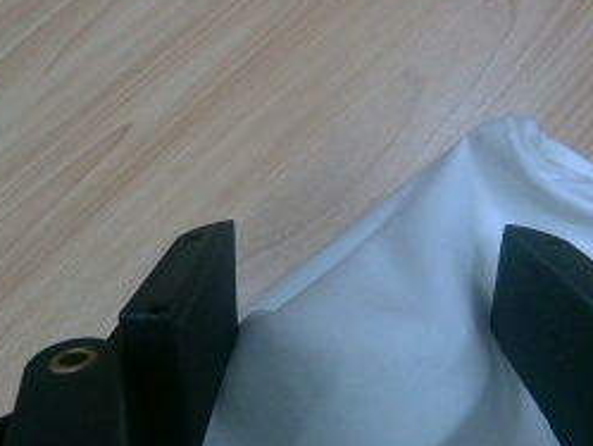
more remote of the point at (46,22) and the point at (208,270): The point at (46,22).
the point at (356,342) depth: 0.095 m.
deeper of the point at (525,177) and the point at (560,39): The point at (560,39).
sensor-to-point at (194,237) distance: 0.096 m.
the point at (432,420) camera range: 0.091 m.
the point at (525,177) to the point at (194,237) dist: 0.073 m.
